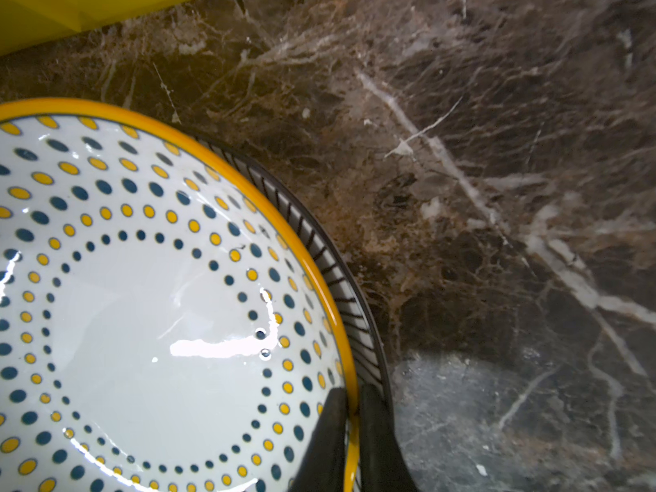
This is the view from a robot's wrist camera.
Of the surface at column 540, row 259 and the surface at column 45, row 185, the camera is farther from the surface at column 45, row 185.
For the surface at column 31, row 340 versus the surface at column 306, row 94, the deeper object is the surface at column 31, row 340.
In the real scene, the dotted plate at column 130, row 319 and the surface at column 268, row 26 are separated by 5.6 inches, point to point.
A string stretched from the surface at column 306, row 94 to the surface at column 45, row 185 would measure 4.4 inches.
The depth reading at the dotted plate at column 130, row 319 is 5.6 inches.
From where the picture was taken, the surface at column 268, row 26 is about 4.9 inches away.
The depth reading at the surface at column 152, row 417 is 5.8 inches.
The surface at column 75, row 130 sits 4.0 inches from the camera.
